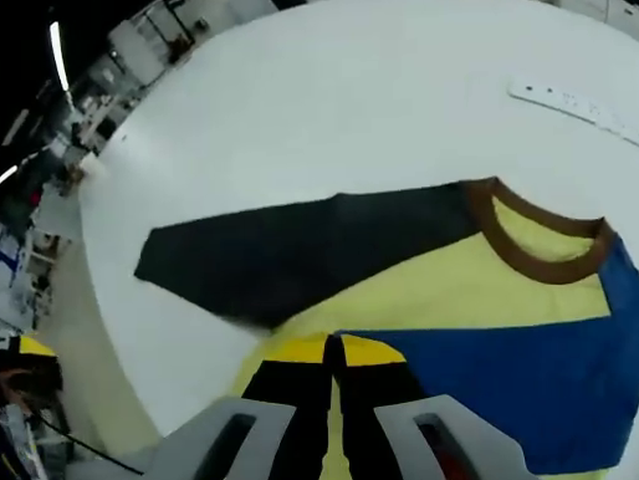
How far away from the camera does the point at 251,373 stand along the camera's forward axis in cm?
20.8

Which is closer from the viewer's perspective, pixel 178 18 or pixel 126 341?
pixel 126 341

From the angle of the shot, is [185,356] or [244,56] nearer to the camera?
[185,356]

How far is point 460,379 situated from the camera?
5.64 inches

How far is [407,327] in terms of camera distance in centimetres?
17.8

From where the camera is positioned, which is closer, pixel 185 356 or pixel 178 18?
pixel 185 356

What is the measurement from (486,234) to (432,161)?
0.094 m

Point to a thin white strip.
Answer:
(591, 112)

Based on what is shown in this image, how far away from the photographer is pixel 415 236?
20.5 cm

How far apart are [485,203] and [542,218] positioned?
5.6 cm

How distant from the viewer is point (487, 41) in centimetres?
28.2

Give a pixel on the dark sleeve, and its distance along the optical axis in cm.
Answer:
[279,258], 24.9 cm

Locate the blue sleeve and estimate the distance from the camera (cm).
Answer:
[525,368], 12.5 cm

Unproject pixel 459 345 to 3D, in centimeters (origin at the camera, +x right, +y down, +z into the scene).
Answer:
(9.6, 7.6, 15.5)

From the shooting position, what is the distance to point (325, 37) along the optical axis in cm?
47.2

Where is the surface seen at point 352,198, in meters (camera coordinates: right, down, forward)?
(0.031, -0.039, 0.245)

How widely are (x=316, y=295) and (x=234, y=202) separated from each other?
0.561ft

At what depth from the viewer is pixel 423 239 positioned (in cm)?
20.1

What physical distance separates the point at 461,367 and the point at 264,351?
0.520 ft

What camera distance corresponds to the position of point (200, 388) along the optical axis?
0.222 meters
